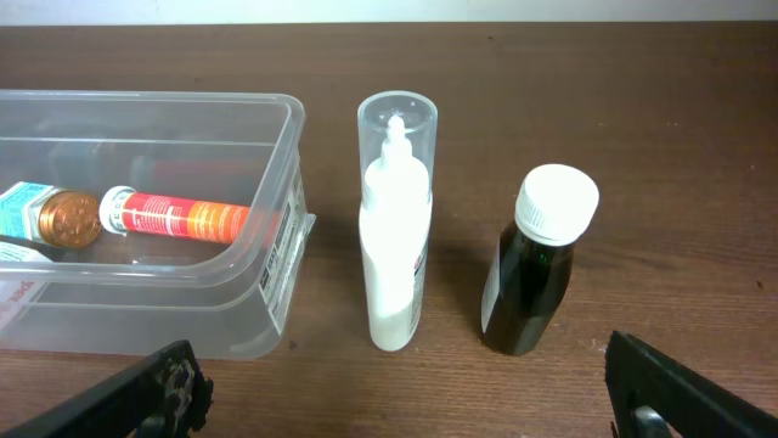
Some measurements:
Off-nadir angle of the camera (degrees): 43 degrees
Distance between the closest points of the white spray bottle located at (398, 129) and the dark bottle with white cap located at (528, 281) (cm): 3.3 centimetres
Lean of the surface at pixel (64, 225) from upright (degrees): 15 degrees
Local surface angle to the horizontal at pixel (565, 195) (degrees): 8 degrees
